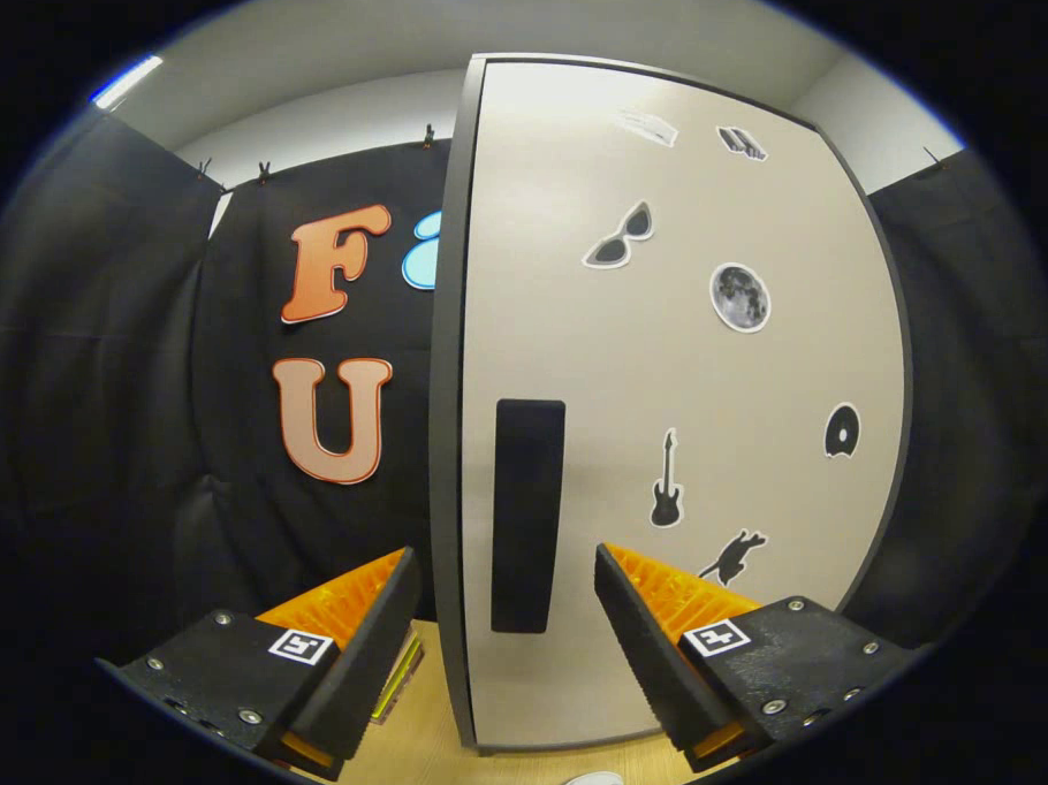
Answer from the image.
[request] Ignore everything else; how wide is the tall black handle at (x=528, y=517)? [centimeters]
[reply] It measures about 3.1 centimeters.
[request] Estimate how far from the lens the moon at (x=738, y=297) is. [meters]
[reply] Approximately 0.181 meters.
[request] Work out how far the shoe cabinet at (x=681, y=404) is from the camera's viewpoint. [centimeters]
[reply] Somewhere near 18.2 centimeters.
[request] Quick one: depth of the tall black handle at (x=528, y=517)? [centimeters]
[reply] 17.0 centimeters from the camera.
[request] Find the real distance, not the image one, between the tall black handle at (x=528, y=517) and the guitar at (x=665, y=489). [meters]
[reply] Just about 0.076 meters.
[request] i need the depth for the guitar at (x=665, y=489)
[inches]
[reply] The camera is 7.2 inches from the guitar at (x=665, y=489).
